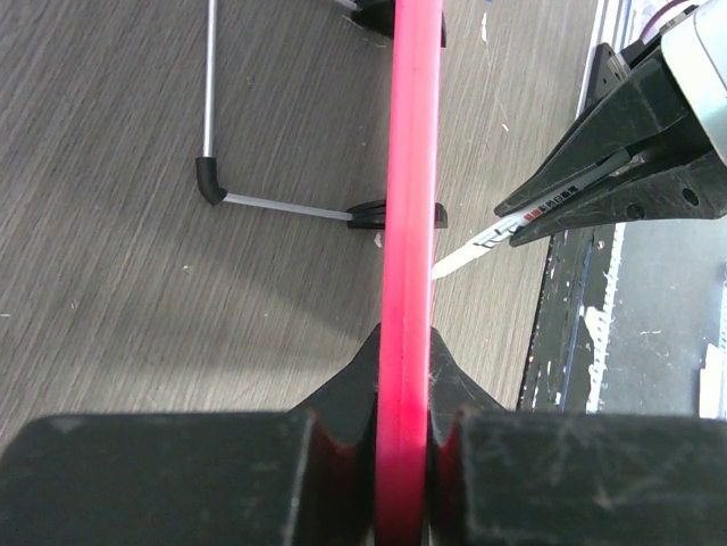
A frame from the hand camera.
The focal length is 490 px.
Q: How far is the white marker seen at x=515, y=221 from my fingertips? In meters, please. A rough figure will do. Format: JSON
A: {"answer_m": 0.13}
